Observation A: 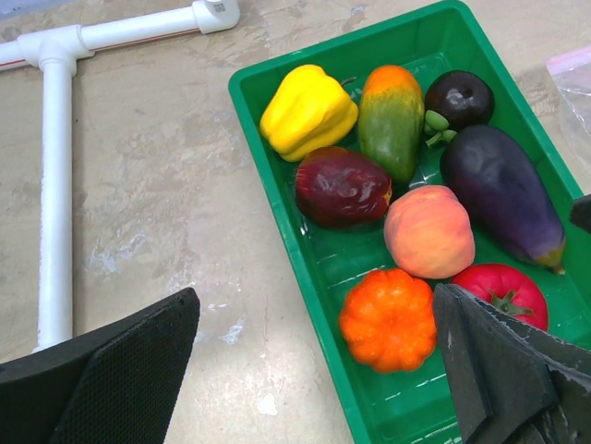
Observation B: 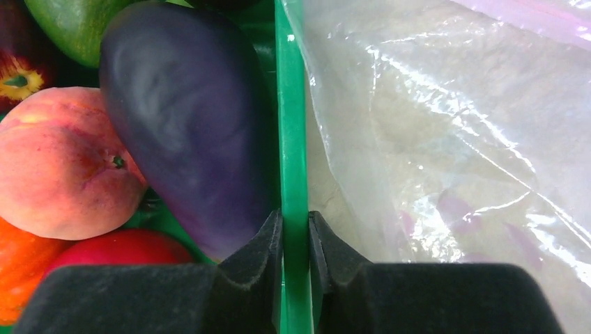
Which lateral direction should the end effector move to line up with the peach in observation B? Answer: Left
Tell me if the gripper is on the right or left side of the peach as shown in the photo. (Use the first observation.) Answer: Left
